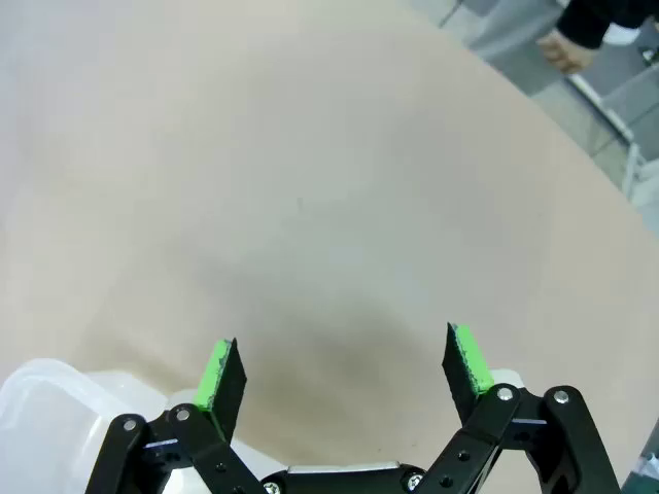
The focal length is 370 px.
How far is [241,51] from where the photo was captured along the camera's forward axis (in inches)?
10.02

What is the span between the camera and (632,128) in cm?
128.3

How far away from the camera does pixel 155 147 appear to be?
0.784ft

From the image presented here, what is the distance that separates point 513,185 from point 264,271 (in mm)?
201

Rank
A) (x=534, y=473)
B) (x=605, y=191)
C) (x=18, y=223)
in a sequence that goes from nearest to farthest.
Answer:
(x=18, y=223) → (x=534, y=473) → (x=605, y=191)

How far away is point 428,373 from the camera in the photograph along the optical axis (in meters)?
0.247

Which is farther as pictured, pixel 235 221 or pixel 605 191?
pixel 605 191

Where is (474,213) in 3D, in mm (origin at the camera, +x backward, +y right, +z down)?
(-263, 107, -31)

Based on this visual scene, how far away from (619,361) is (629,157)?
1616 mm

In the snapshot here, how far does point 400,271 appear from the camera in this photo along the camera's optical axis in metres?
0.251

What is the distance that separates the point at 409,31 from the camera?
0.275m

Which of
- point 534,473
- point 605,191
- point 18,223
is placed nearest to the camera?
point 18,223

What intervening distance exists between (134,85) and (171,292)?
0.162 meters

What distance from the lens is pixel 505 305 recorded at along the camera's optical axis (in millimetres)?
259

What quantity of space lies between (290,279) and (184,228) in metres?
0.078

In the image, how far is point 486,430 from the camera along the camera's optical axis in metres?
0.082

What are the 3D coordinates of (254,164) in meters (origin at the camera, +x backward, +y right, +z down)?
(-0.246, -0.051, -0.061)

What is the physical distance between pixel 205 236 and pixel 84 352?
12.3 centimetres

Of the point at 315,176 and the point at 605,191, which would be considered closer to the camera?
the point at 315,176

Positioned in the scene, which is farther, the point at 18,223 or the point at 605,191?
the point at 605,191

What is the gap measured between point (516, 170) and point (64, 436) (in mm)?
412

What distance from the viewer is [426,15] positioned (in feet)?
3.710

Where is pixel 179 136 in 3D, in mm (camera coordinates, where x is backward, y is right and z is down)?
(-242, -106, -84)
